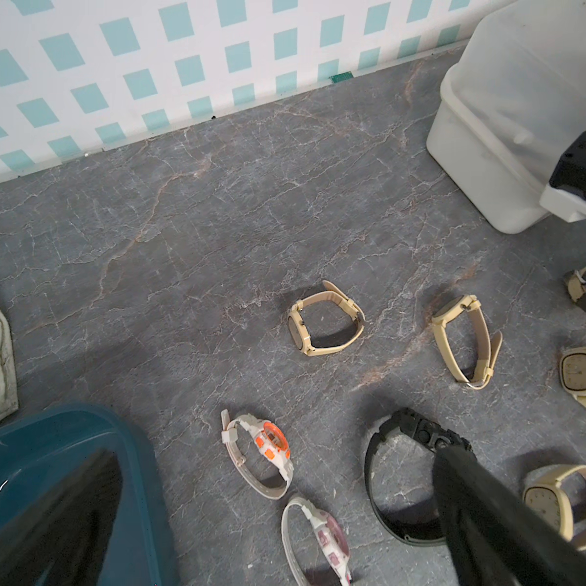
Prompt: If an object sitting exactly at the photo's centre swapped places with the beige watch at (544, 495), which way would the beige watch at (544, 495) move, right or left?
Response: Left

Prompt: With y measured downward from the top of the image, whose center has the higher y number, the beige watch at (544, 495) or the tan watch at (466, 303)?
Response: The beige watch

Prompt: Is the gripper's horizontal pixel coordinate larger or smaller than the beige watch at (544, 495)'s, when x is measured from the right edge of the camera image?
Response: Larger

